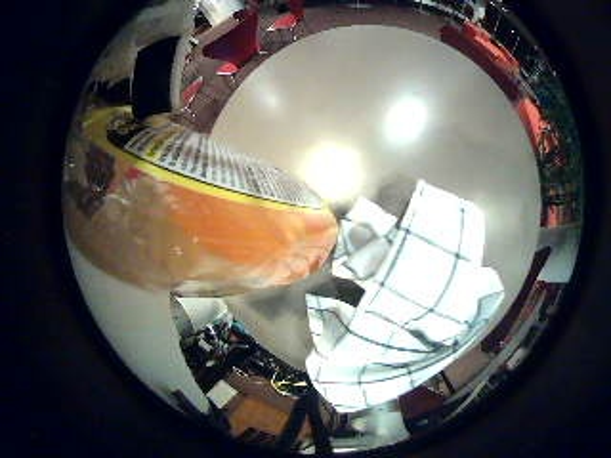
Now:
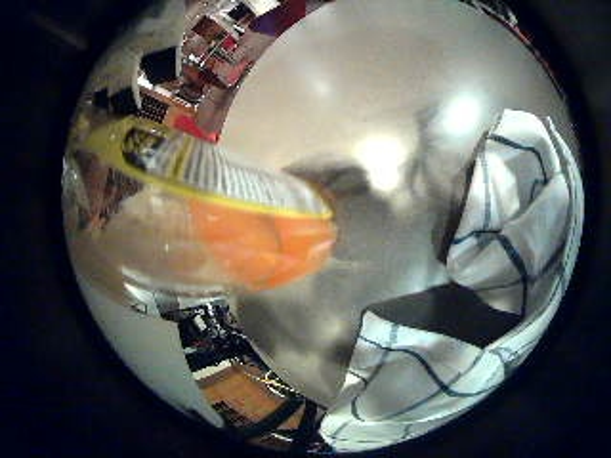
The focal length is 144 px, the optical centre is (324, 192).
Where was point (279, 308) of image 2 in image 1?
[267, 303]
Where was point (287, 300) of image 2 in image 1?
[270, 297]
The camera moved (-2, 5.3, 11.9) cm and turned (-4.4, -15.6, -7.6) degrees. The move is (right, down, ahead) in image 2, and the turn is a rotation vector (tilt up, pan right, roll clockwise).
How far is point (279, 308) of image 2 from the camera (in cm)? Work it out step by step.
Same point in image 1: (267, 303)
Lens distortion: too large to triangulate
Depth ≈ 10.4 cm
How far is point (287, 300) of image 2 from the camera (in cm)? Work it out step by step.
Same point in image 1: (270, 297)
Lens distortion: too large to triangulate
Depth ≈ 10.2 cm
